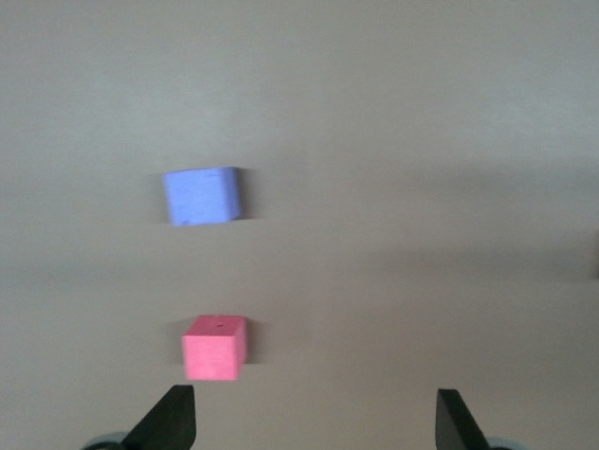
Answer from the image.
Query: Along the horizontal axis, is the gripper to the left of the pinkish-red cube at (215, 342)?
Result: Nope.
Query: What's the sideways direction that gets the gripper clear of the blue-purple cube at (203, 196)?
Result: Right.
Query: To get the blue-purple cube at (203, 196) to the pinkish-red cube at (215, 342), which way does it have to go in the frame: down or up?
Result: Down.
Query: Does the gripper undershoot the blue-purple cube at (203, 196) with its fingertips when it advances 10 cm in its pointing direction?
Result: Yep.
